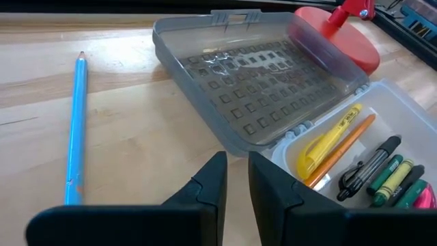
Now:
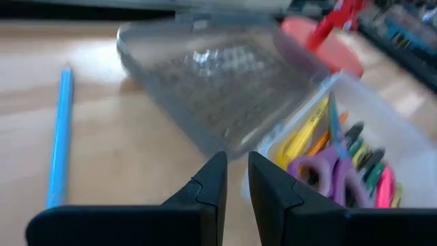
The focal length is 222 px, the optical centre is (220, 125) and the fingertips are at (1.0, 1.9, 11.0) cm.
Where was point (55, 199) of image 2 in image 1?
[72, 187]
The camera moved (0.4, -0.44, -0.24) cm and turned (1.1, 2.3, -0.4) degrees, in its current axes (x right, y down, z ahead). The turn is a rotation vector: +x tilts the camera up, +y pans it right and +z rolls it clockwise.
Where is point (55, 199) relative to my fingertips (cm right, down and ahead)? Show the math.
In image 1: (72, 187)
Lens distortion: small
Without the rotation = (72, 187) rotated by (-1.1, -2.3, 0.4) degrees = (57, 192)
Parallax in y = 192 - 199 = -7 px, too small to triangulate
Depth: about 11.4 cm
Right of the camera: about -8.6 cm
Down from the camera: about 3.9 cm
Offset = (right, down, depth) - fingertips = (-8.6, 3.9, 11.4) - (1.0, 1.9, 11.0) = (-9.6, 2.0, 0.4) cm
Between the fingers? no
